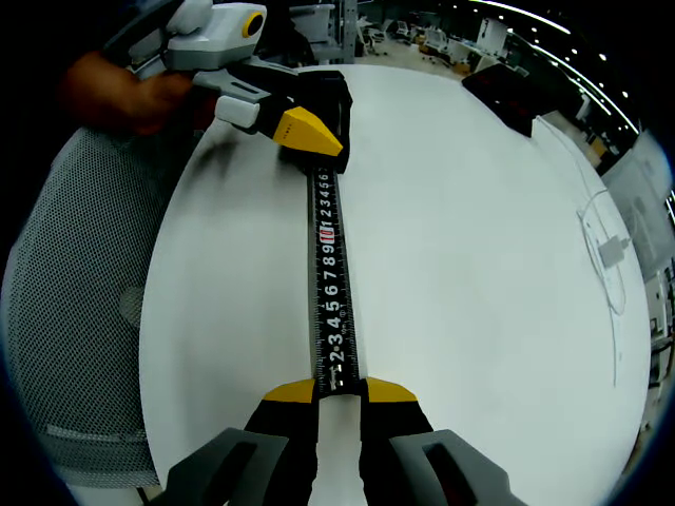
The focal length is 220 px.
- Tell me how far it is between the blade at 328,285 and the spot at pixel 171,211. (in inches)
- My estimate is 7.3 inches.
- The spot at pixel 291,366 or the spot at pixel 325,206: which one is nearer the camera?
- The spot at pixel 291,366 is nearer the lens.
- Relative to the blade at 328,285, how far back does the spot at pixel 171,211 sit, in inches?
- 1.8 inches.
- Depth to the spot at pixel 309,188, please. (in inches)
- Looks like 6.7 inches.
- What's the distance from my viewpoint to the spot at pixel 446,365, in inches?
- 4.9 inches, roughly.
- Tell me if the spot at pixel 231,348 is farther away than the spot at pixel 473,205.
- No
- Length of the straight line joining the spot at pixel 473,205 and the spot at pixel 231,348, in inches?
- They're about 8.9 inches apart.
